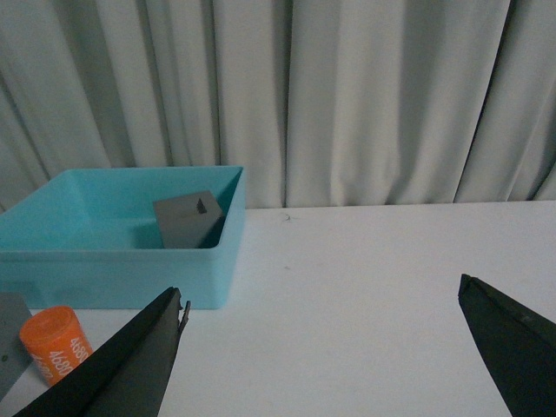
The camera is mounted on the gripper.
<question>How far to the left or right of where the gripper is pointing is the orange cylinder seen at (53,336)? Roughly is fine. Don't use digits.</question>
<answer>Left by nine inches</answer>
<question>How much further along its pointing direction must the tool tip go to reach the level of the orange cylinder seen at (53,336)? Roughly is fine. Don't use digits.</question>
<answer>Six inches</answer>
<question>For alignment with the orange cylinder seen at (53,336), how much vertical motion in the tool frame does the gripper need? Roughly is fine. Don't use digits.</question>
<answer>Down by seven inches</answer>
